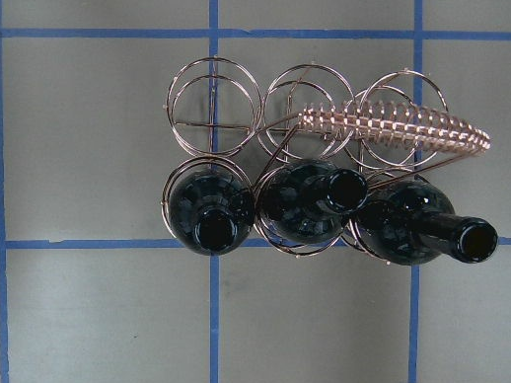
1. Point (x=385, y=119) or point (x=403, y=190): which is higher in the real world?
point (x=385, y=119)
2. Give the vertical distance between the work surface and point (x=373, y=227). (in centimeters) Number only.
14.7
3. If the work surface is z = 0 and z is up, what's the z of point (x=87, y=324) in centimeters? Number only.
0.0
